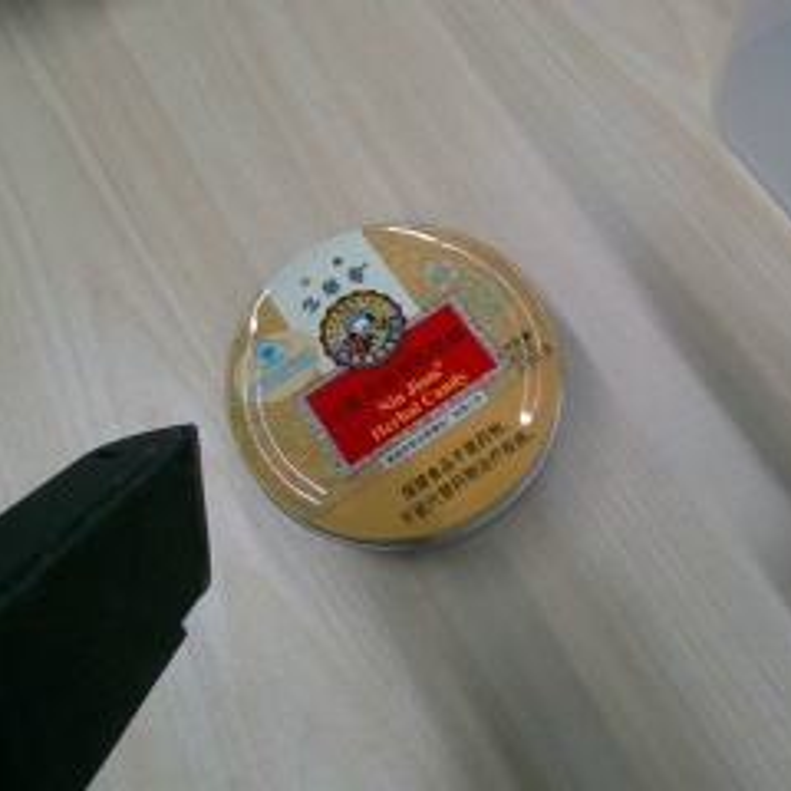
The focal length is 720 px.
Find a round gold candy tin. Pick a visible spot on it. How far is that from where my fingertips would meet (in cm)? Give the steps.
Where the fingertips would meet: at (536, 436), depth ≈ 11.2 cm
Round gold candy tin: at (397, 397), depth ≈ 14.7 cm
Forward = object depth − fingertip depth = 14.7 − 11.2 = 3.5 cm
Right of the fingertips ≈ -2.6 cm
Down from the fingertips ≈ -0.6 cm
Distance = √(forward² + right² + down²) = √(3.5² + (-2.6)² + (-0.6)²) = 4.4 cm
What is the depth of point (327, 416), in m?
0.146
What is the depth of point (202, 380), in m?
0.175
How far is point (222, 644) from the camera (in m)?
0.155
